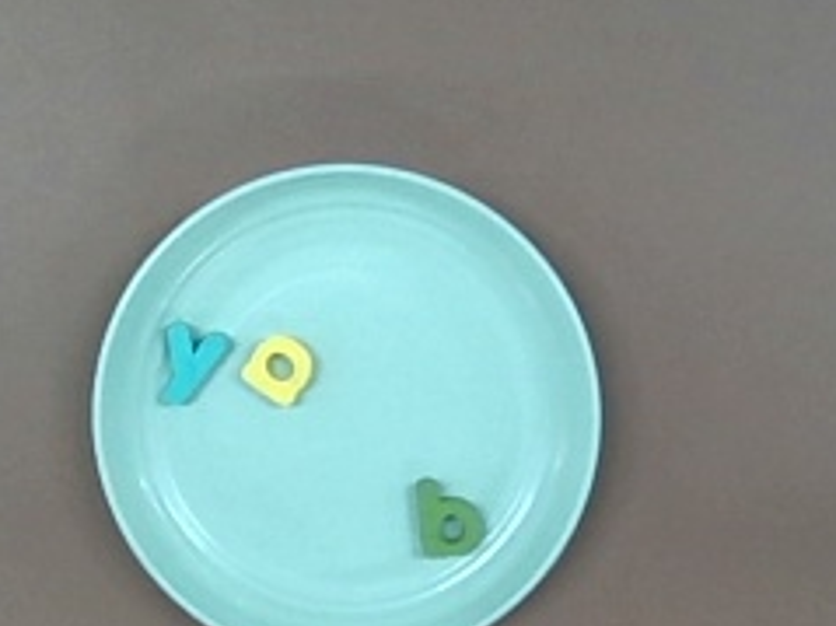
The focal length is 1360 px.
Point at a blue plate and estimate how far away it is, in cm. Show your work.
Pixel: (355, 487)
Edge pixels: (168, 236), (524, 593)
Size in pixels = √((524 − 168)² + (593 − 236)²) = 504 px
True size ≈ 19.7 cm
Distance from the camera = focal length × true size ÷ size in pixels = 1360 × 19.7 ÷ 504 = 53.2 cm
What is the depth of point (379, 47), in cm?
52.8
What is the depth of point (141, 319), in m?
0.53
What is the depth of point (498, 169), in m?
0.54
